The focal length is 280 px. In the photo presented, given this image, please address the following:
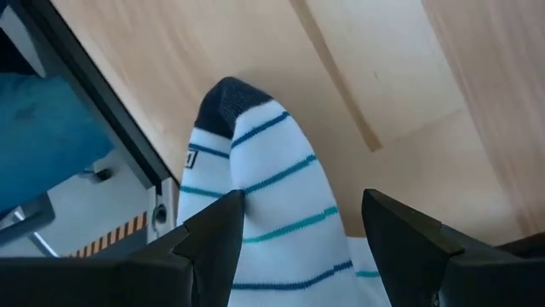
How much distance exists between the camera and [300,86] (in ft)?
0.407

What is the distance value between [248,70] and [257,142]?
3.8cm

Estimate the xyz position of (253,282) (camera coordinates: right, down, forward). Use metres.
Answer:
(-0.010, 0.052, 0.113)

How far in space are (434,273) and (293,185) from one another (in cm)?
5.6

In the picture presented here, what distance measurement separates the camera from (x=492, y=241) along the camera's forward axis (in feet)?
0.435

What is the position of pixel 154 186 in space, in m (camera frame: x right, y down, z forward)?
(-0.067, 0.017, 0.150)

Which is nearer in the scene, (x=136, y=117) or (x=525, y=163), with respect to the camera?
(x=525, y=163)

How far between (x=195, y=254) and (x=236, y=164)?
5.4cm

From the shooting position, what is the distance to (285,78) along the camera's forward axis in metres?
0.124

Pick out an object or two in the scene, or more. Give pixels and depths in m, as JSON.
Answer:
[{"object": "striped sock", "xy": [272, 212], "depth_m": 0.109}]

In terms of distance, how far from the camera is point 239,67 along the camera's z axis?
126mm

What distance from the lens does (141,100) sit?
14.1 centimetres

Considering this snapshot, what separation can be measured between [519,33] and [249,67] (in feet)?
0.348

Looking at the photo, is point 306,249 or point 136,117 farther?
point 136,117

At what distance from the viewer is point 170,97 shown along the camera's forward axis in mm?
138

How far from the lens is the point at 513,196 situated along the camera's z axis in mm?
124

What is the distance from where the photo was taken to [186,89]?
0.135 m

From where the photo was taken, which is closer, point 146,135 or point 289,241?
point 289,241
